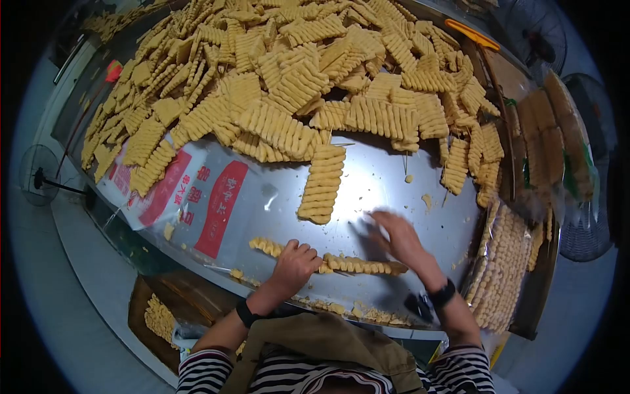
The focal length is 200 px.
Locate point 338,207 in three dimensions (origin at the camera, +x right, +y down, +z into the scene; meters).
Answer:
(0.051, 0.024, 0.459)

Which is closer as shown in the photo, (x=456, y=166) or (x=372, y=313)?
(x=372, y=313)

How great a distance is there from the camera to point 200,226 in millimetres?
461

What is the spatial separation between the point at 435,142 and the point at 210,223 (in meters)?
0.65

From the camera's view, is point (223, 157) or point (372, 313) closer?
point (372, 313)

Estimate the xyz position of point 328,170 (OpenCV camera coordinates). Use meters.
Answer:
(0.027, -0.059, 0.435)

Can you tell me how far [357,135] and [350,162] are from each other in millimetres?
79

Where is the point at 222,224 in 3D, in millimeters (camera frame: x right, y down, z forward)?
(-226, 66, 451)

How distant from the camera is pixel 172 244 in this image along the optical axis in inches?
17.01

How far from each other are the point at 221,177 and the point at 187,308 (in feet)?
2.38

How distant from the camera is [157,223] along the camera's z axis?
0.42m

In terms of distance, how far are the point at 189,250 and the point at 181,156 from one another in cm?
26.6

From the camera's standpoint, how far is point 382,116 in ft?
1.36

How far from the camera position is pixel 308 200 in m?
0.43

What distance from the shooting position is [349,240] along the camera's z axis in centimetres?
44.7

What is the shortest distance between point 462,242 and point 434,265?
0.804ft

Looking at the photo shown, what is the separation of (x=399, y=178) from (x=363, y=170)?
94mm

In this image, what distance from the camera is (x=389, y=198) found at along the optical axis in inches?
18.34

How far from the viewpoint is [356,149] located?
483 mm

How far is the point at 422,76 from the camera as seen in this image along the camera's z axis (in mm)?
431
